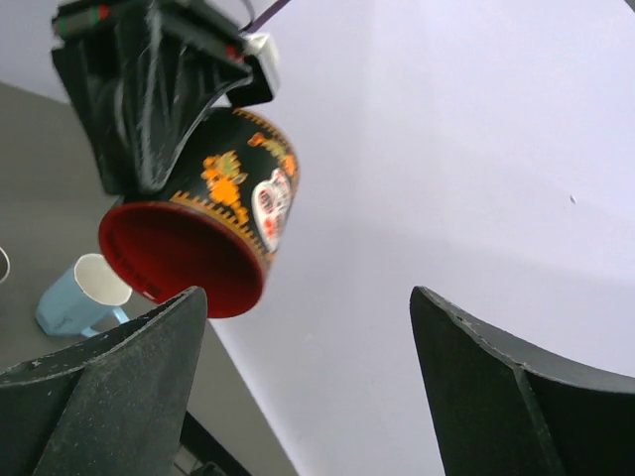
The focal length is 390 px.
If a pointer moved straight across the picture from left to right, would it pass the dark mug @ [192, 233] before the light blue mug @ [89, 293]?
no

In the camera's view, which way would the dark mug @ [192, 233] need to slide to line up with the light blue mug @ [89, 293]: left or right?
left

Suppose you skip the light blue mug @ [89, 293] except when it is nearer the camera than the dark mug @ [192, 233]. Do you skip the light blue mug @ [89, 293]?
yes

